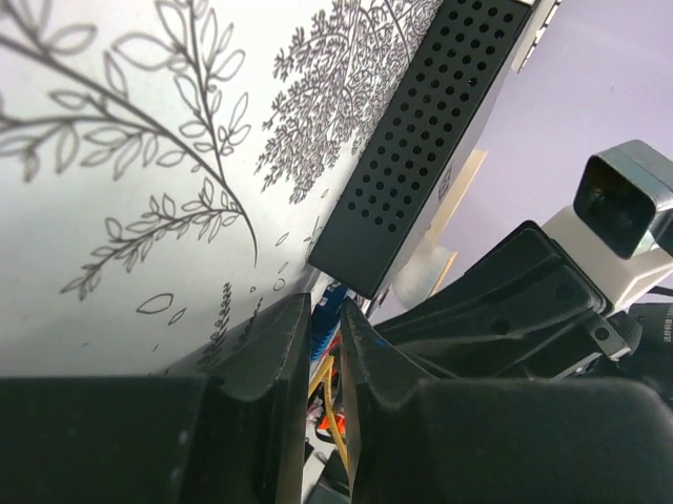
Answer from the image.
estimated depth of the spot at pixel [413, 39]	11.7cm
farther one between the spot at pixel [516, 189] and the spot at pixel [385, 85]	the spot at pixel [516, 189]
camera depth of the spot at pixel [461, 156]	14.9cm
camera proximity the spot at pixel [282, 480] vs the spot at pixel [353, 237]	the spot at pixel [282, 480]
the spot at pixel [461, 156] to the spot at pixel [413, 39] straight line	4.7cm
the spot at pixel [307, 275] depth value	15.0cm
